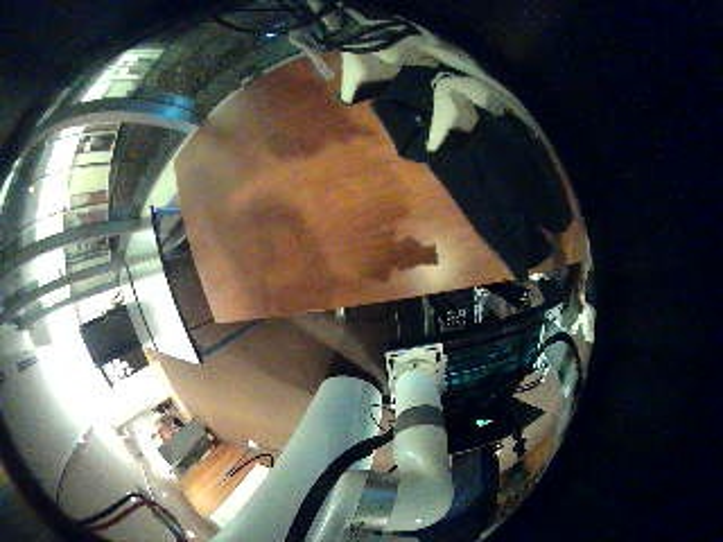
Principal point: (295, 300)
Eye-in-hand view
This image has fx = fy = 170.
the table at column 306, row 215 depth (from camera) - 0.28 m
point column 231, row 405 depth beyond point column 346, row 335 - 1.36 m
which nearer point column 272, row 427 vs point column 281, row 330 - Point column 281, row 330
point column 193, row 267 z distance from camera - 1.71 m
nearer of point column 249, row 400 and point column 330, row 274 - Point column 330, row 274
